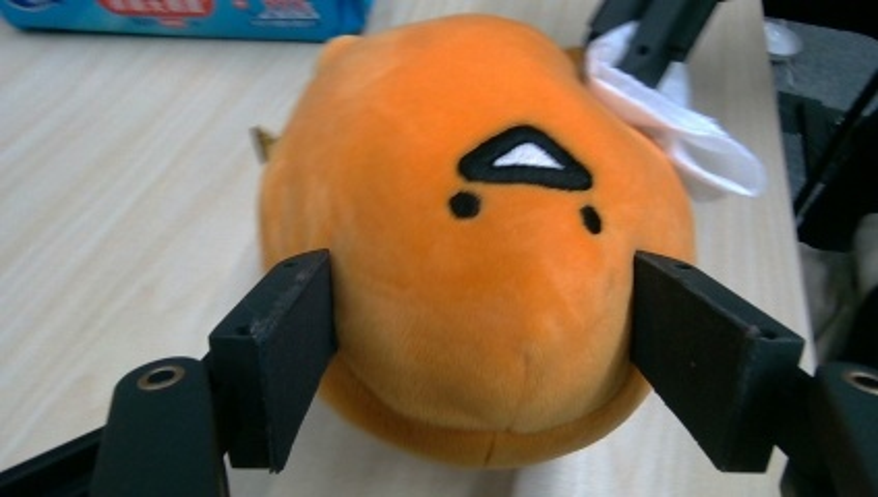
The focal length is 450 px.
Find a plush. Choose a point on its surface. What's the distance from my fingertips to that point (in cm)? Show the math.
Where the fingertips would meet: pixel (477, 278), depth ≈ 11.4 cm
Plush: pixel (479, 191), depth ≈ 8.7 cm
Forward = object depth − fingertip depth = 8.7 − 11.4 = -2.7 cm
Right of the fingertips ≈ -0.2 cm
Down from the fingertips ≈ -1.9 cm
Distance = √(forward² + right² + down²) = √((-2.7)² + (-0.2)² + (-1.9)²) = 3.3 cm
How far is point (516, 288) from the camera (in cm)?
8.2
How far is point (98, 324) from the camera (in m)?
0.169
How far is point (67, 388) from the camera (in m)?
0.156
